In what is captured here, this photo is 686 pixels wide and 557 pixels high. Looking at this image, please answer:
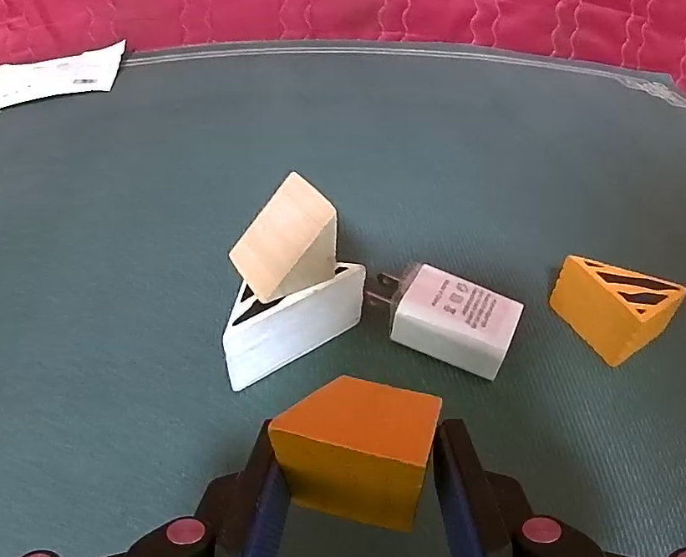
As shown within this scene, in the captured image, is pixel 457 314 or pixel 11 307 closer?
pixel 457 314

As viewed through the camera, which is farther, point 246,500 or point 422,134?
point 422,134

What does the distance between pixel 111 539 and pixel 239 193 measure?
186 millimetres

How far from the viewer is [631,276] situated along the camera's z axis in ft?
0.614

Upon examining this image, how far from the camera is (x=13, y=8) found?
40.5cm

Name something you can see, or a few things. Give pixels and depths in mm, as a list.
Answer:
- printed paper slip [53, 89]: 377 mm
- orange block [358, 464]: 97 mm
- green mat [30, 379]: 173 mm
- bare wood wedge [282, 232]: 170 mm
- white charger [457, 318]: 177 mm
- orange wedge [617, 309]: 178 mm

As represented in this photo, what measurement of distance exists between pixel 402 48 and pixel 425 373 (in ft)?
1.267

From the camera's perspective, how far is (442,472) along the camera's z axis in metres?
0.102

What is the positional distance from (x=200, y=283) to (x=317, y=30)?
0.366m

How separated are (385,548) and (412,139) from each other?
0.843ft

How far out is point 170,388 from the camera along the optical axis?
6.94 inches

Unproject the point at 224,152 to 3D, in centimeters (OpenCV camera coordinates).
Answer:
(-7.3, -7.7, 30.3)

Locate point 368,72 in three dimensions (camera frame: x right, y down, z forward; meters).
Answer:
(0.020, -0.176, 0.413)

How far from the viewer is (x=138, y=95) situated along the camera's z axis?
37.2 cm

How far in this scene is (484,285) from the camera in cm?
22.4

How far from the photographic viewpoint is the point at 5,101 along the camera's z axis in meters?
0.366

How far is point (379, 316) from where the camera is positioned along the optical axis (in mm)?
207

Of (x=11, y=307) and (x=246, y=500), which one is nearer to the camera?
(x=246, y=500)
